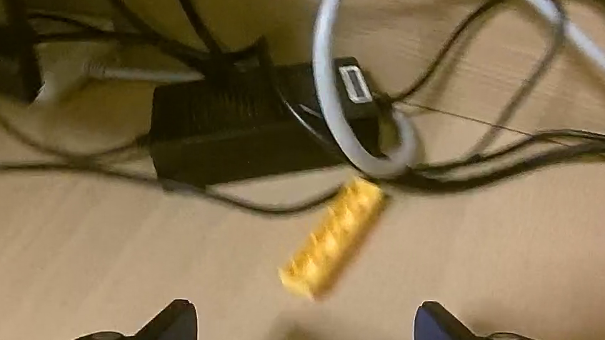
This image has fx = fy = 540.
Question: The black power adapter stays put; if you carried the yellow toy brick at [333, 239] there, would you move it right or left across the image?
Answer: left

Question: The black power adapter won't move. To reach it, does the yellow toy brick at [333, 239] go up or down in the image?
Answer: up

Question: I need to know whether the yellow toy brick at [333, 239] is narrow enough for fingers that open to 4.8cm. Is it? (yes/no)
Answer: yes

